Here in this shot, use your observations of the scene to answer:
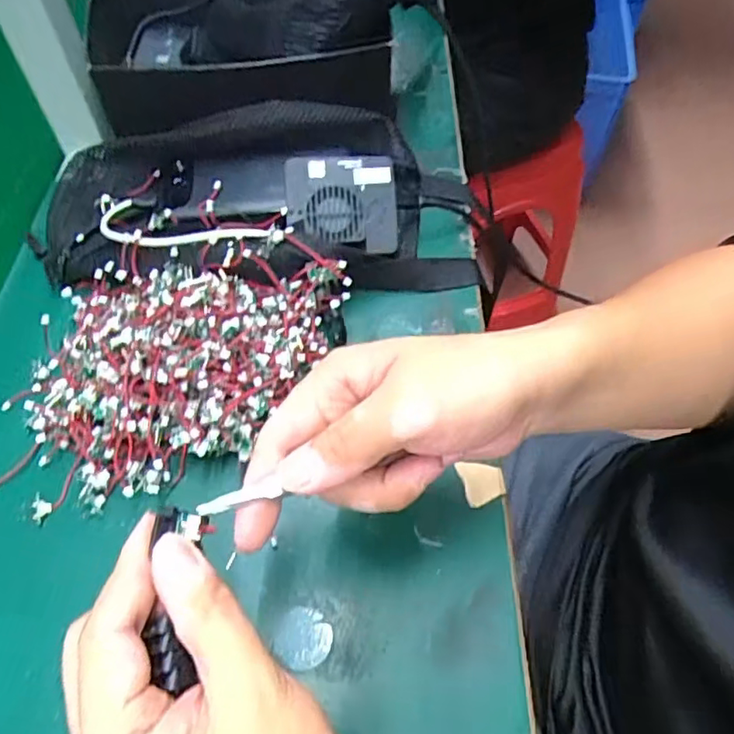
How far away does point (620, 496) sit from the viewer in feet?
1.357

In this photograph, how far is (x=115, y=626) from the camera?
8.23 inches

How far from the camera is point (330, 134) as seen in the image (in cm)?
46.0

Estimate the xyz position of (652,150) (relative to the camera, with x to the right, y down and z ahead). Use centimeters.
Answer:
(74.7, -56.4, 153.8)

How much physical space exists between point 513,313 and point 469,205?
2.432 feet

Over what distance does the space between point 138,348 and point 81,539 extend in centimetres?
10.9

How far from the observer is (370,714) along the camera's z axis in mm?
289

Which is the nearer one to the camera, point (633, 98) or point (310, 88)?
point (310, 88)

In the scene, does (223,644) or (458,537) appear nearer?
(223,644)

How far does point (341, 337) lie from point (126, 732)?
10.36 inches

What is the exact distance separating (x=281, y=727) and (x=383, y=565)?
0.422 ft

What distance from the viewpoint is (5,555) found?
0.321 metres

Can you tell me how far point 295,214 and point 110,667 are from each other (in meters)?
0.296

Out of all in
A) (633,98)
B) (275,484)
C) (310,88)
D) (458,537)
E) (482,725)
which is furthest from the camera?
(633,98)

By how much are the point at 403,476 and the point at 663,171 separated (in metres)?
1.673

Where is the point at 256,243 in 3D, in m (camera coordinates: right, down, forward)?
(-0.073, -0.082, 0.390)

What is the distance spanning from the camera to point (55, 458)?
0.347 meters

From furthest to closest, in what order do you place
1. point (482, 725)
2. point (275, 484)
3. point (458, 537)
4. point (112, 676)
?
point (458, 537)
point (482, 725)
point (275, 484)
point (112, 676)

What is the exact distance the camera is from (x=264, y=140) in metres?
0.456

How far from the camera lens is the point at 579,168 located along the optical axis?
101.1 cm

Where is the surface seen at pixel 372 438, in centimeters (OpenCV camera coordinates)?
(0.2, 2.8, 23.3)

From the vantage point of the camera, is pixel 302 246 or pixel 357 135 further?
pixel 357 135

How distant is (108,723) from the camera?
18.8cm
